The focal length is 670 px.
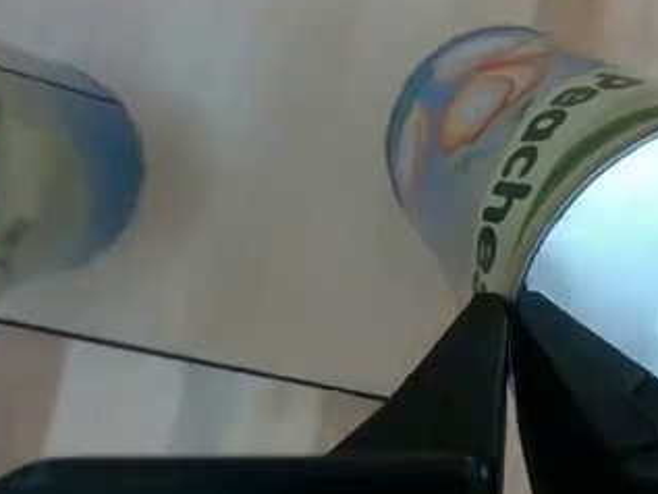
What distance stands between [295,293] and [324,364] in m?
0.026

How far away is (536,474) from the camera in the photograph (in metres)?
0.087

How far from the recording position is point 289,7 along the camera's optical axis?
21.8 centimetres

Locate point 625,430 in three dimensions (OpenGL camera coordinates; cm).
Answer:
(2.8, -1.7, -6.0)

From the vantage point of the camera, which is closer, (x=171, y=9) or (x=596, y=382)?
(x=596, y=382)

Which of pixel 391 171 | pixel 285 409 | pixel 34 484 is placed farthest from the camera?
pixel 285 409

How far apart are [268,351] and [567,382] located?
0.548ft

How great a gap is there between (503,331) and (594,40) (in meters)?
0.218

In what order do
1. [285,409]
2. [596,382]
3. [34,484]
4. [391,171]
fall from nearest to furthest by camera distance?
1. [34,484]
2. [596,382]
3. [391,171]
4. [285,409]

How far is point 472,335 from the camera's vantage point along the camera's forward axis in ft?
0.282

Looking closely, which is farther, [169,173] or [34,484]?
[169,173]

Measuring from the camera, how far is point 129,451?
0.280m

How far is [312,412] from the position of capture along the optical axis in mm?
279

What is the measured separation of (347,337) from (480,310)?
0.445 ft

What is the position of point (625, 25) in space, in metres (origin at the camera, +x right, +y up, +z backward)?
(0.124, 0.093, -0.261)

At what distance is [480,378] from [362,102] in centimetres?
16.0

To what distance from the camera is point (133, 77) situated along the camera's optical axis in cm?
22.2

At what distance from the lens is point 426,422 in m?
0.065

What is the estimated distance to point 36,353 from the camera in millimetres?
276

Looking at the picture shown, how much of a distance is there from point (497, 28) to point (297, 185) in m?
0.085

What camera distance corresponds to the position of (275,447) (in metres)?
0.280

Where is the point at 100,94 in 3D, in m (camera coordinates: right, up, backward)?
(-0.064, 0.044, -0.204)

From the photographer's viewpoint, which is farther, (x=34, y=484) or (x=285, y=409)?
(x=285, y=409)
